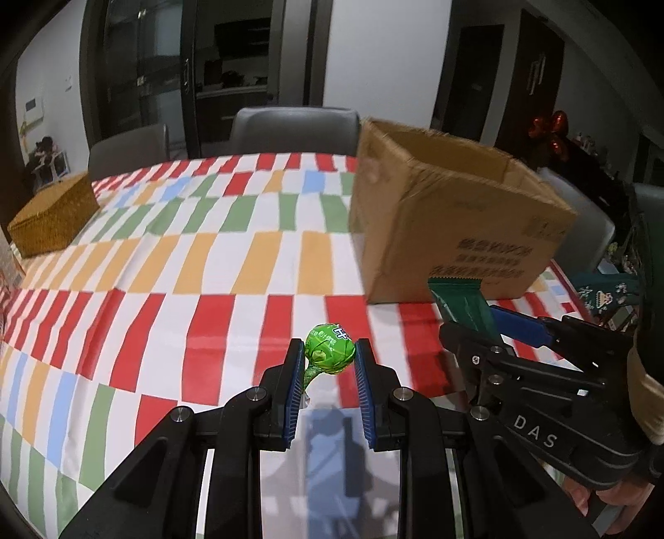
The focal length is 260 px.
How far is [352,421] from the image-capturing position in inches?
6.83

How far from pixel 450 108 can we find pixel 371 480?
12.197 ft

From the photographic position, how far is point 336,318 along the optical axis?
24.0 cm

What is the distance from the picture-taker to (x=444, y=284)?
0.158 meters

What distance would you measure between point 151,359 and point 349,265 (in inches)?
9.20

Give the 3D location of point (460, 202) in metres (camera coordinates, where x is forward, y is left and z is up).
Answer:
(0.165, -0.097, 0.059)

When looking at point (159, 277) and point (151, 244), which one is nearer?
point (159, 277)

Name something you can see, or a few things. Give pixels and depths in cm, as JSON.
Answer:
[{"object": "green lollipop", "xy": [330, 350], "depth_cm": 11.2}]

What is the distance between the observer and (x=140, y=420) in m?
0.145

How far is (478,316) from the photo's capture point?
0.147m

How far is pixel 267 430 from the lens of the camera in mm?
66

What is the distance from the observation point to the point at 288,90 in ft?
3.680

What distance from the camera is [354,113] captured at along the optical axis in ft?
2.002

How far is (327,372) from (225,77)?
3.787 meters

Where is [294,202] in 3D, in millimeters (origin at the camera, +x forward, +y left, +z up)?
(382, 54, 123)

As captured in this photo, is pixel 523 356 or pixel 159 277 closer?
pixel 523 356

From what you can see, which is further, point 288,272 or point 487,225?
point 288,272

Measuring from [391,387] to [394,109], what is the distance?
4.588 ft
